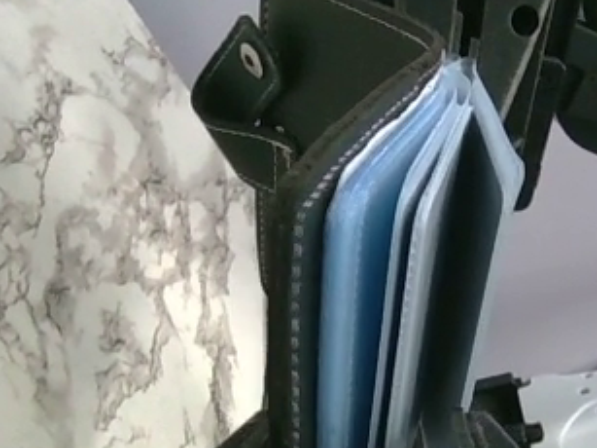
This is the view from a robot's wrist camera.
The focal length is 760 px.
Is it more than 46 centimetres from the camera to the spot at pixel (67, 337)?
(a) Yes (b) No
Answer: b
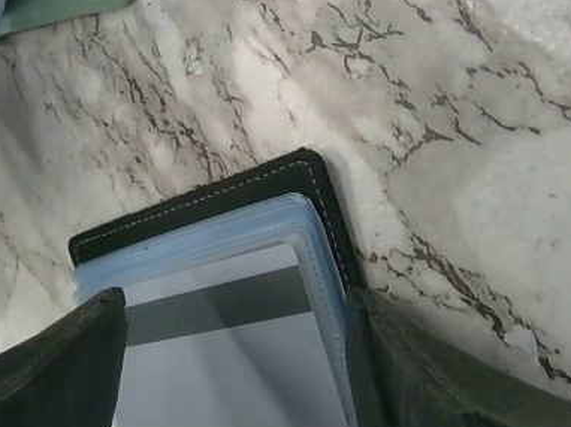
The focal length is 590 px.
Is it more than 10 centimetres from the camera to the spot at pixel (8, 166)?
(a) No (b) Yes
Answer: b
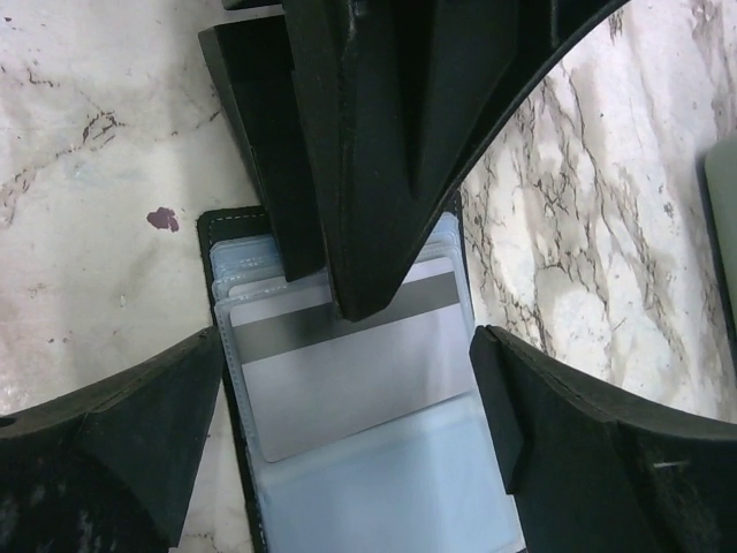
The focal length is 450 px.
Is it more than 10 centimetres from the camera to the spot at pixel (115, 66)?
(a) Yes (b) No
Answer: a
